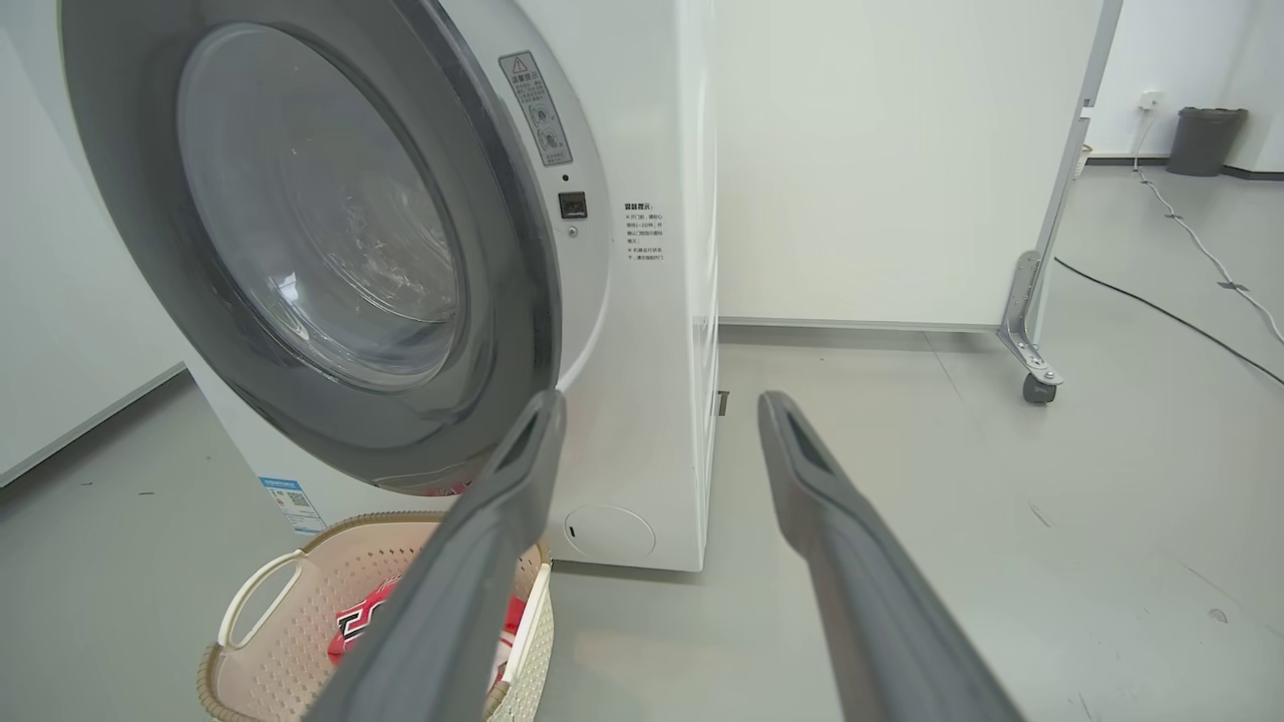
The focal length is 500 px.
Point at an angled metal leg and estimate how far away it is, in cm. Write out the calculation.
Pixel: (1014, 337)
Endpoints: (1015, 272), (1038, 401)
Apparent size = √((1038 − 1015)² + (401 − 272)²) = 131 px
Real size ≈ 23.4 cm
Distance from the camera = focal length × real size ÷ apparent size = 500 × 23.4 ÷ 131 = 89.3 cm
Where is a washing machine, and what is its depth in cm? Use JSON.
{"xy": [469, 244], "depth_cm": 30.0}
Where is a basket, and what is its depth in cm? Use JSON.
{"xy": [265, 670], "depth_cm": 43.9}
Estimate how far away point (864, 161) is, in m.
0.83
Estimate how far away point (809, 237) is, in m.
0.92
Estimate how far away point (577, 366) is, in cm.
44.4
